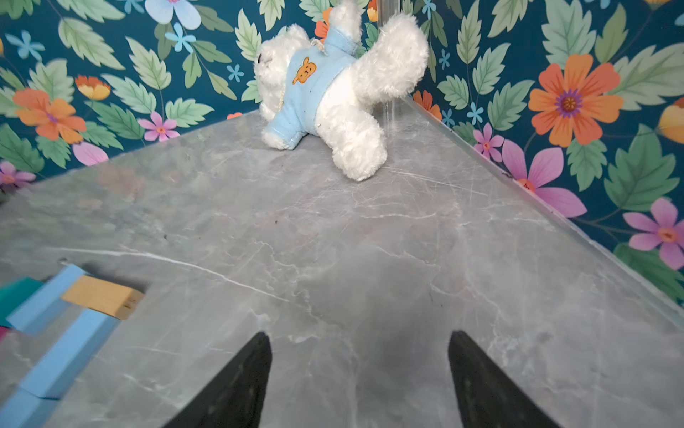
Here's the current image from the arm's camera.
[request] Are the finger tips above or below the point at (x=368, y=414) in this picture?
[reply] Above.
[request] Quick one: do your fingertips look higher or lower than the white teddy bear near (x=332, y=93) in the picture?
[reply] Lower.
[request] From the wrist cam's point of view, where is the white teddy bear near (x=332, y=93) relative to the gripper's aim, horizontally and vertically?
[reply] 2.6cm left; 7.6cm up.
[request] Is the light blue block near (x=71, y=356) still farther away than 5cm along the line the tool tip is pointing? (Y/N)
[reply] Y.
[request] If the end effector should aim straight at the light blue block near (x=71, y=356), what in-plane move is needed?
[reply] 24.1cm left; 10.7cm down.
